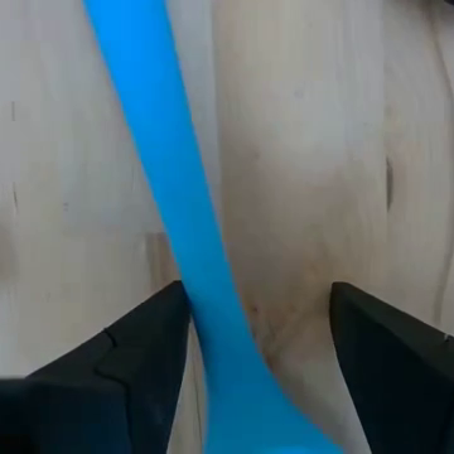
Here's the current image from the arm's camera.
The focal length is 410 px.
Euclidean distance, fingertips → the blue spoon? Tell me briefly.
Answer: roughly 3.3cm
